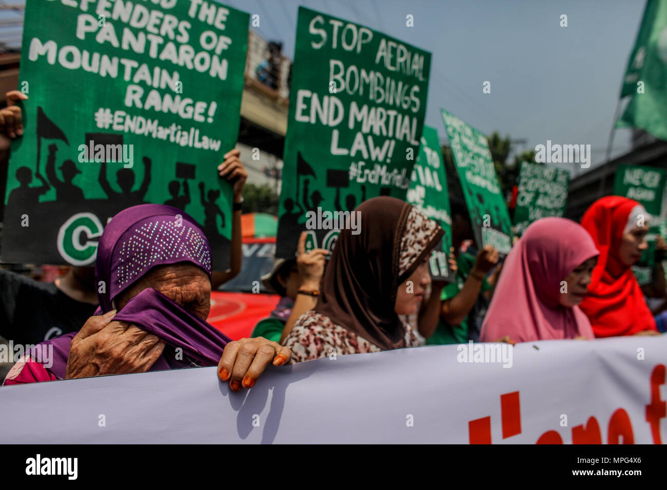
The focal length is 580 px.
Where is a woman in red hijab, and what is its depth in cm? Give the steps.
Location: (615, 269)
Edges: (614, 196), (620, 334)
Size in pixels = √((620 − 614)² + (334 − 196)²) = 138 px
True size ≈ 43.0 cm
Depth = focal length × true size ÷ size in pixels = 580 × 43.0 ÷ 138 = 180.7 cm
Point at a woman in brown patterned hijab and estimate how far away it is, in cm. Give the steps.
Location: (370, 285)
Edges: (317, 358), (417, 210)
Size in pixels = √((417 − 317)² + (358 − 210)²) = 179 px
True size ≈ 35.0 cm
Depth = focal length × true size ÷ size in pixels = 580 × 35.0 ÷ 179 = 113.4 cm
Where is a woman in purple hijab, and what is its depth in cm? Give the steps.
Location: (151, 310)
Edges: (6, 376), (209, 294)
Size in pixels = √((209 − 6)² + (376 − 294)²) = 219 px
True size ≈ 33.1 cm
Depth = focal length × true size ÷ size in pixels = 580 × 33.1 ÷ 219 = 87.7 cm
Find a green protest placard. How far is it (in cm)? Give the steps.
Location: (346, 125)
Edges: (316, 245), (370, 29)
Size in pixels = √((370 − 316)² + (245 − 29)²) = 223 px
True size ≈ 56.6 cm
Depth = focal length × true size ÷ size in pixels = 580 × 56.6 ÷ 223 = 147.2 cm
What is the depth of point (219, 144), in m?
1.293
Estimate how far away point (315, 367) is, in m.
0.899
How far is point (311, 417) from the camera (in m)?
0.879
